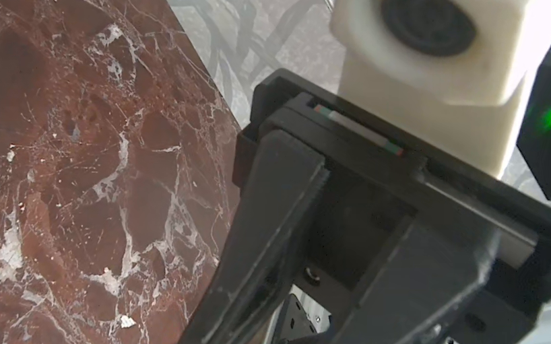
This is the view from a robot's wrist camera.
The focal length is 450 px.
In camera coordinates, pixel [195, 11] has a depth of 73.9 centimeters.
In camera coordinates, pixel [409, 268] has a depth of 12.3 centimeters.
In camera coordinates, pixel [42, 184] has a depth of 34.4 centimeters.
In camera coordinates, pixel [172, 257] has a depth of 45.5 centimeters.
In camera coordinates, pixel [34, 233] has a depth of 32.3 centimeters.
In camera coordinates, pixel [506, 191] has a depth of 13.9 centimeters.
